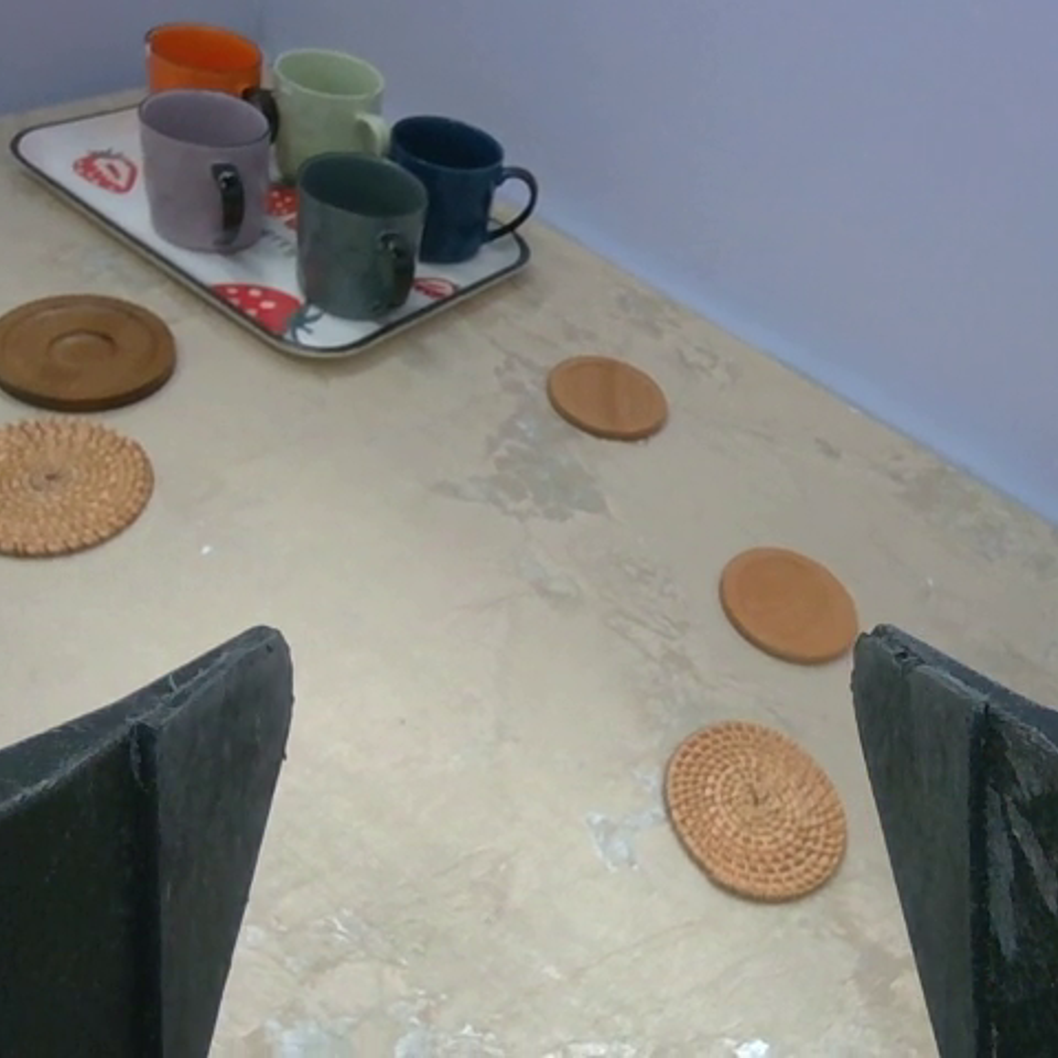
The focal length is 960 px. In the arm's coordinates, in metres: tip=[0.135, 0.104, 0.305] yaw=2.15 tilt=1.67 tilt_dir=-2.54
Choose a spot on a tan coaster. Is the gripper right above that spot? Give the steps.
Tan coaster: at (754, 810)
Spot straight below the gripper: below the image
Offset right in the image: about 0.158 m
Offset up in the image: about 0.155 m
Image right, in the arm's axes = (cos(yaw), sin(yaw)) = (cos(2.15), sin(2.15)) = (-0.547, 0.837)
Image up, in the arm's axes = (-sin(yaw), cos(yaw)) = (-0.837, -0.547)
Move = offset right * image right + offset up * image up = 0.158 * (-0.547, 0.837) + 0.155 * (-0.837, -0.547) = (-0.216, 0.047) m
New position = tip + move = (0.135, 0.104) + (-0.216, 0.047) = (-0.081, 0.151) m
Length of the move = sqrt((-0.216)^2 + 0.047^2) = 0.221 m
Lined up (within 0.02 m)? 0.221 >= 0.02, so no
